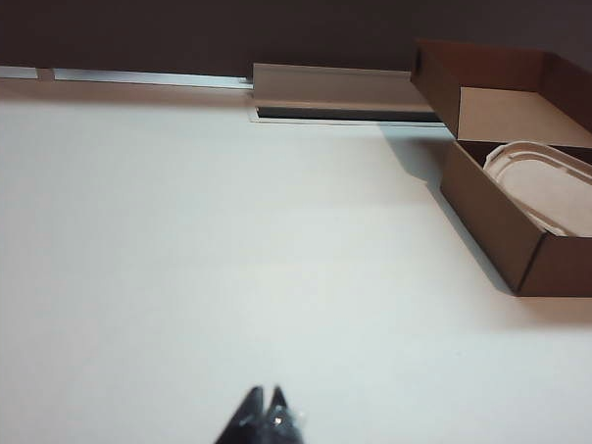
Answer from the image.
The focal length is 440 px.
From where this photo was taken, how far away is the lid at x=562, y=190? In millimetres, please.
The lid at x=562, y=190 sits about 459 mm away.
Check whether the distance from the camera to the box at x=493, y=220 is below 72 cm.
yes
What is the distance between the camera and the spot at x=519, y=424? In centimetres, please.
The camera is 26.5 cm from the spot at x=519, y=424.
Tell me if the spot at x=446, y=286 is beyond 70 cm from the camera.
no
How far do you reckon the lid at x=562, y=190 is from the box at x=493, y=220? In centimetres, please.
They're about 11.1 cm apart.
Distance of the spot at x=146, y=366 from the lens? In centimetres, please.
28.9 cm from the camera.
